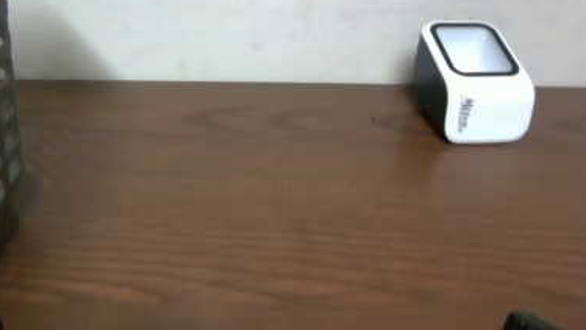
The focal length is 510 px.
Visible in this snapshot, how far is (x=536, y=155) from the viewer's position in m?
0.507

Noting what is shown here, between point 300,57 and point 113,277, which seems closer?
point 113,277

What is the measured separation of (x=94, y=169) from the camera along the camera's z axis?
17.07 inches

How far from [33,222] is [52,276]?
65 mm

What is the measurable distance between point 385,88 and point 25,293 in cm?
45.4

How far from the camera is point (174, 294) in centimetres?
32.1

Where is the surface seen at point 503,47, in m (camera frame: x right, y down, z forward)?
(0.212, -0.119, 0.532)

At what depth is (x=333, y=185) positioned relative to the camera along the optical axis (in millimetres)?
440

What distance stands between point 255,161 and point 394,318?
0.653 ft

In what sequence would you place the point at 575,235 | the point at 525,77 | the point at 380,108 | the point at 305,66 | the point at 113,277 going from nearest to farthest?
the point at 113,277
the point at 575,235
the point at 525,77
the point at 380,108
the point at 305,66

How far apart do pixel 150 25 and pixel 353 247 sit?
36.1 cm

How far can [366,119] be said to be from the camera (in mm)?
549

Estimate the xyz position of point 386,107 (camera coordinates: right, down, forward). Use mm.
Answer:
(103, -65, 579)

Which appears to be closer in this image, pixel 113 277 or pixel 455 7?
pixel 113 277

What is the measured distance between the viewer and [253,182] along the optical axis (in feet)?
1.424

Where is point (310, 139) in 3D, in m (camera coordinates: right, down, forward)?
(0.016, -0.025, 0.505)

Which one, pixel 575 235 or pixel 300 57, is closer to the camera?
pixel 575 235

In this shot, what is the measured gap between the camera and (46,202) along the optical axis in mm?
390

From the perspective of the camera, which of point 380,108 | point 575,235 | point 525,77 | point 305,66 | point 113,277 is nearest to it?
point 113,277

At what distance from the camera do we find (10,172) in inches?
13.05

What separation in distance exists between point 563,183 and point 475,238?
13.1 cm

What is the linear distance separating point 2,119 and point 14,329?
130 millimetres

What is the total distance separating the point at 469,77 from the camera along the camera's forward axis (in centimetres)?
49.4
